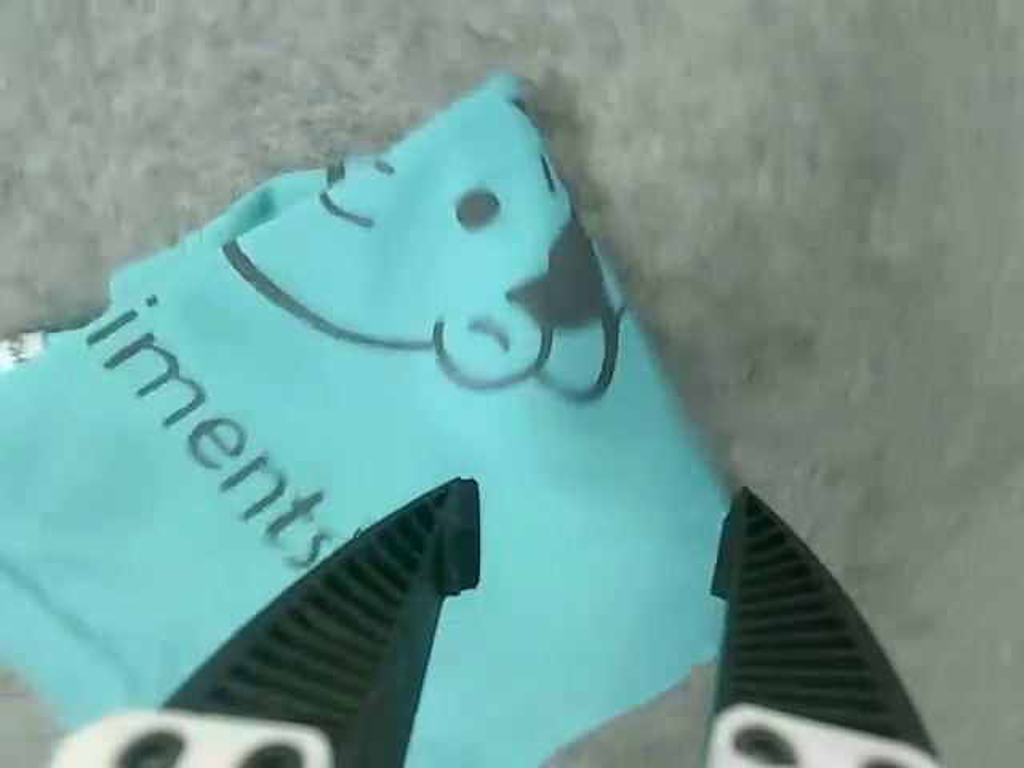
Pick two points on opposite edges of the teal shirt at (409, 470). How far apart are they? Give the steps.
Physical span ≈ 18.6 cm
Edges: (19, 668), (648, 349)
Span in pixels = √((648 - 19)² + (668 - 349)²) = 705 px
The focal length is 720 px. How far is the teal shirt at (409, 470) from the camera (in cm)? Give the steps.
Distance = focal length × physical span / span in pixels = 720 × 18.6 / 705 = 19.0 cm
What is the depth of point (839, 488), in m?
0.200
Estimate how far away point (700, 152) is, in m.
0.192
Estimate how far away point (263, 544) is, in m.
0.188
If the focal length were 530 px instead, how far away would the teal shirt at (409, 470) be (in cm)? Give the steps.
Distance = focal length × physical span / span in pixels = 530 × 18.6 / 705 = 14.0 cm
